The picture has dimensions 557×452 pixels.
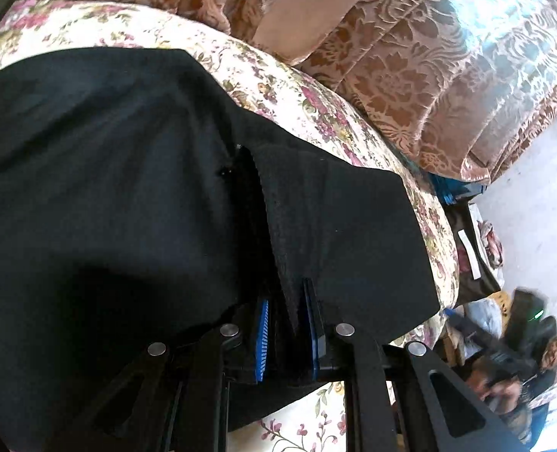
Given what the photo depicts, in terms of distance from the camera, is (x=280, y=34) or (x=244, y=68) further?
(x=280, y=34)

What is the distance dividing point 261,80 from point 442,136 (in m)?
0.50

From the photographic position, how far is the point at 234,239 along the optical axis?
0.451 ft

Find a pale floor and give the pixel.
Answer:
[535, 201]

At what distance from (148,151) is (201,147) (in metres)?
0.04

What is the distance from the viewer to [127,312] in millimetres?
85

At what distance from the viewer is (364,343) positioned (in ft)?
0.22

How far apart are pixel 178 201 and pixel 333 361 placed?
0.11 metres

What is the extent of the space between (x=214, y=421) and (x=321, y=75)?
0.62 meters

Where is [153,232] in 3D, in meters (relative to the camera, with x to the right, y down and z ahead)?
(-0.064, 0.003, 0.109)

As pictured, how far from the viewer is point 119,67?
102 millimetres

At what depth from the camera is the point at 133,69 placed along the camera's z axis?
110mm

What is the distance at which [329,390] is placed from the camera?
13.9cm

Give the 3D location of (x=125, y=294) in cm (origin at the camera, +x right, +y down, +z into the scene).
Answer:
(-7.1, 3.1, 8.8)

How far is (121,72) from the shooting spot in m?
0.10

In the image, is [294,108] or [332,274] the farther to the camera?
[294,108]

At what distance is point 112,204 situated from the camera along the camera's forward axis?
0.320ft

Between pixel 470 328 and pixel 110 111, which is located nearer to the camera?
pixel 110 111
